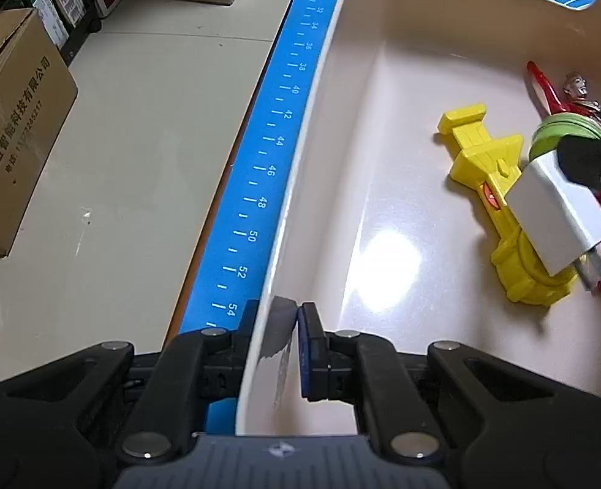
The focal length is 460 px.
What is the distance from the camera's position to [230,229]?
223 millimetres

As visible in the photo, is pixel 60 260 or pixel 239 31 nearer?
pixel 60 260

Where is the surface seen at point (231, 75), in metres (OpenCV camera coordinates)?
(-0.134, -0.326, 0.835)

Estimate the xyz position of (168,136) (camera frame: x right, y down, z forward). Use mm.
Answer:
(-237, -192, 782)

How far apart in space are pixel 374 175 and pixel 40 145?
0.72m

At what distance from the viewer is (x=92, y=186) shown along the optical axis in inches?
29.21

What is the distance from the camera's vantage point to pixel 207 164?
761 millimetres

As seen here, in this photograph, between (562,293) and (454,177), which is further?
(454,177)

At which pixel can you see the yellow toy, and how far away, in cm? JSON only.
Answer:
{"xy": [484, 164], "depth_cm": 22.2}

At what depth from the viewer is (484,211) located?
0.23 m

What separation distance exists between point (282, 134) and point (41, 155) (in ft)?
2.25

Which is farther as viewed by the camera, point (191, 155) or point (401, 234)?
point (191, 155)

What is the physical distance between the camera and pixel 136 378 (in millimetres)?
85

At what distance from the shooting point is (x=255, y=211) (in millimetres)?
226

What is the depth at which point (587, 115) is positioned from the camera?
0.785ft

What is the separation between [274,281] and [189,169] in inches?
27.35

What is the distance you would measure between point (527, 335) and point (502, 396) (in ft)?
0.51

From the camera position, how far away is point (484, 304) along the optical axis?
21.5 cm

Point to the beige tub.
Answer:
[343,60]
